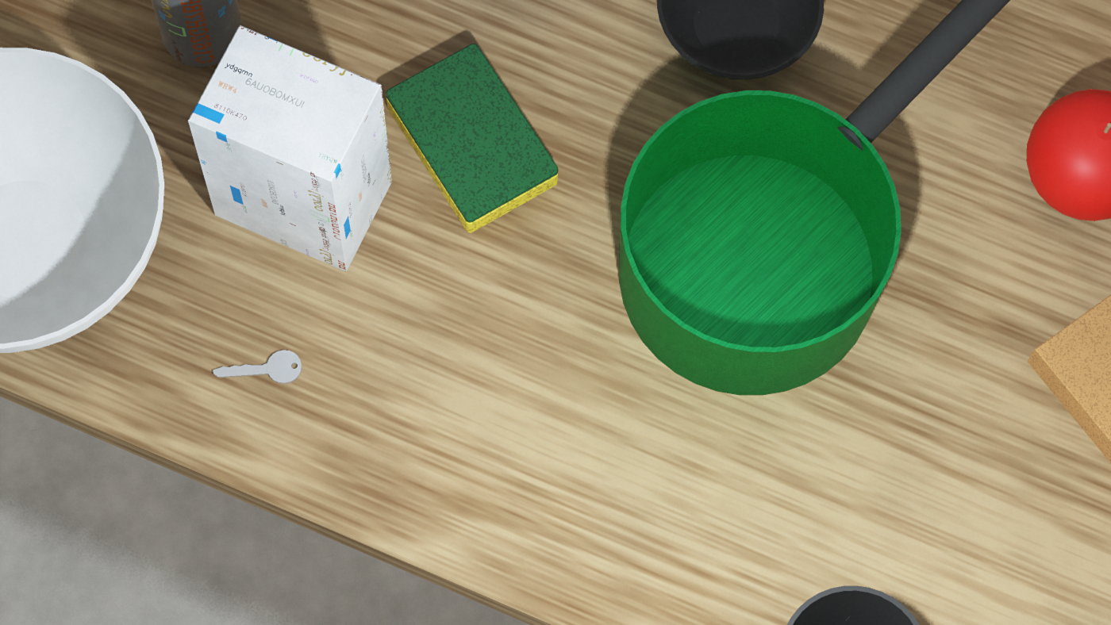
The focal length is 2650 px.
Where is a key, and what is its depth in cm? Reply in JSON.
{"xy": [273, 368], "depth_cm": 166.3}
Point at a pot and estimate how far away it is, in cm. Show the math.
Location: (770, 226)
Edge pixels: (675, 115), (900, 212)
Apparent span = √((900 − 675)² + (212 − 115)²) = 245 px
True span ≈ 15.0 cm
Depth = focal length × true span ÷ apparent span = 2650 × 15.0 ÷ 245 = 162.2 cm
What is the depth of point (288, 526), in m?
2.585
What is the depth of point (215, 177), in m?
1.627
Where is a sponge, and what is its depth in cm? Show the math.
Location: (472, 137)
Edge pixels: (427, 67), (517, 206)
Apparent span = √((517 − 427)² + (206 − 67)²) = 166 px
True span ≈ 10.9 cm
Depth = focal length × true span ÷ apparent span = 2650 × 10.9 ÷ 166 = 174.0 cm
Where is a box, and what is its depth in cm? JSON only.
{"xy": [293, 147], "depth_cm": 154.8}
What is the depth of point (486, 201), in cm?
167.9
